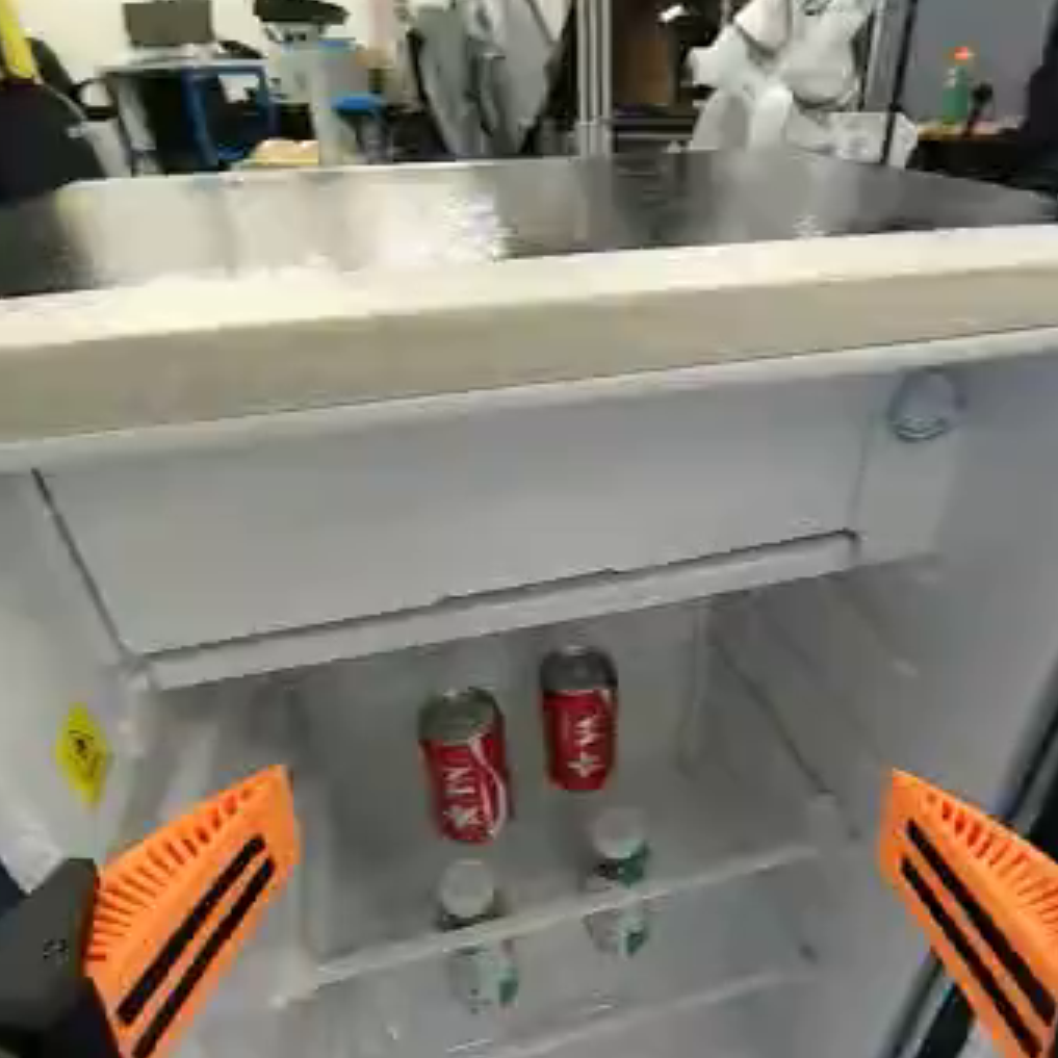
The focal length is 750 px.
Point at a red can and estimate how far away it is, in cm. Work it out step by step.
Pixel: (578, 675)
Opposite edges: (578, 647), (578, 791)
Size in pixels = 791 - 647 = 144 px
Real size ~ 11.0 cm
Depth = focal length * real size / size in pixels = 750 * 11.0 / 144 = 57.3 cm
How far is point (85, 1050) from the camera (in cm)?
10.8
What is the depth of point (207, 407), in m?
0.179
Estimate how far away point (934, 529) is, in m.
0.392
